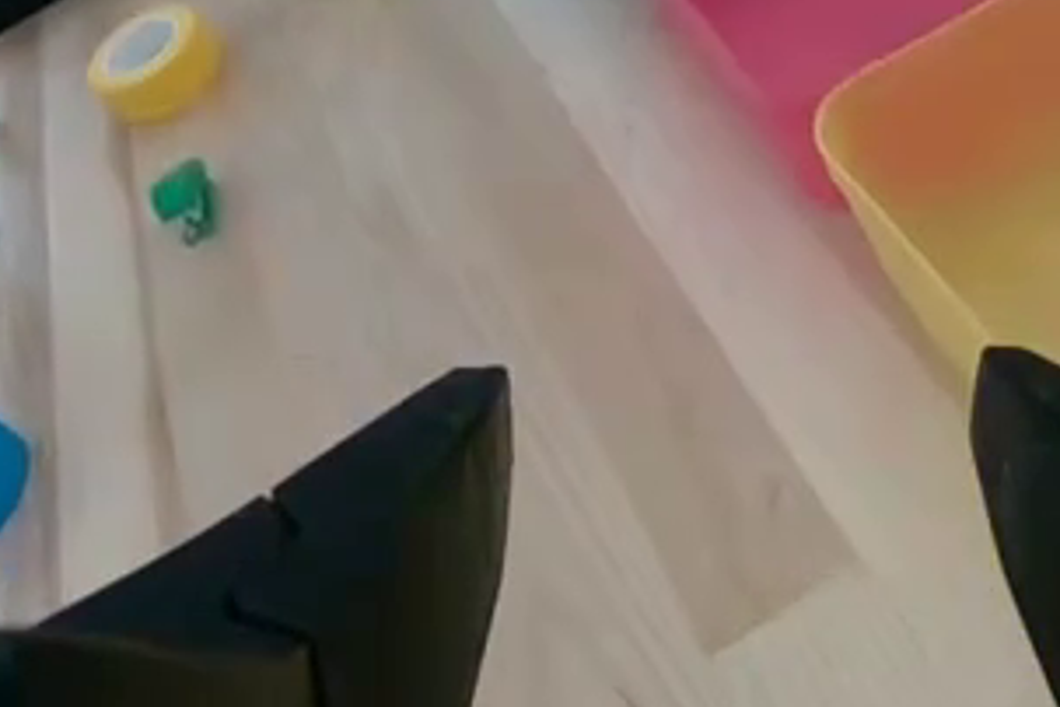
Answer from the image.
* **width across the yellow tape roll @ (155, 61):** 0.059 metres
